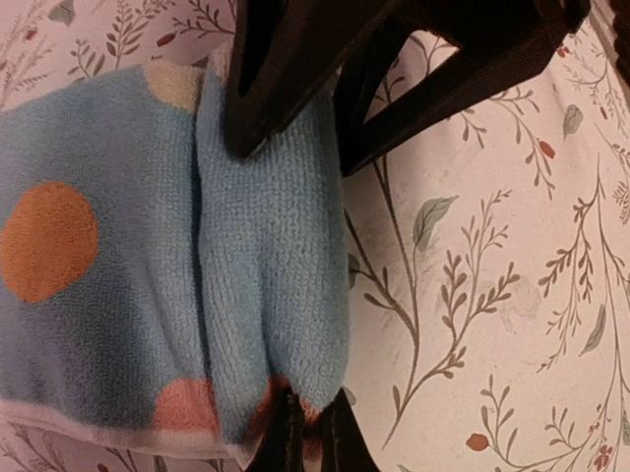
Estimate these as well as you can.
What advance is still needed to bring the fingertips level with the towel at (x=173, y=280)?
roughly 1.3 cm
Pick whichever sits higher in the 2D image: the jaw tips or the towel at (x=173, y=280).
the towel at (x=173, y=280)
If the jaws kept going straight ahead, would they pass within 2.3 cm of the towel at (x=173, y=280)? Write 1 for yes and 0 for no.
0
